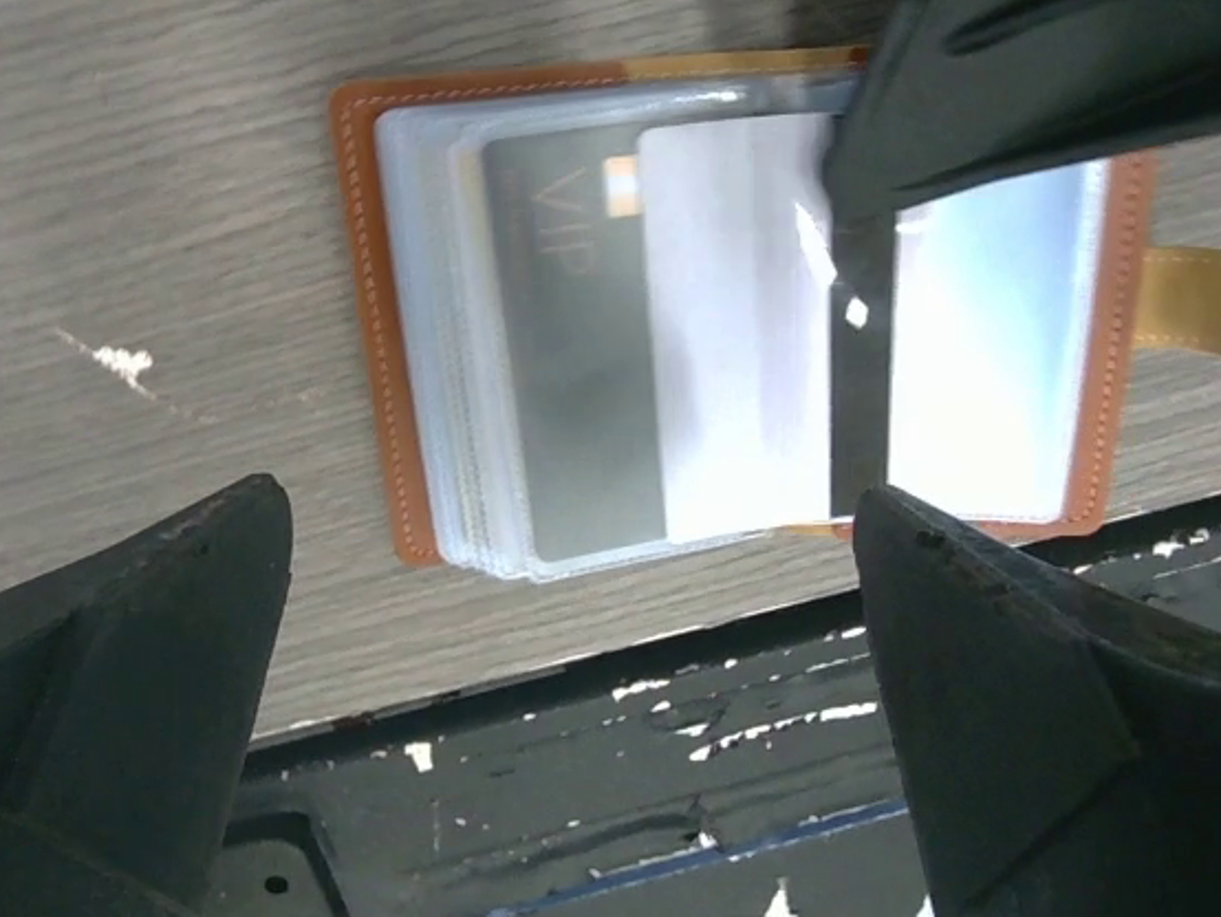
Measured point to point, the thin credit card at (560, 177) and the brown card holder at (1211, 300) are 124 millimetres apart.
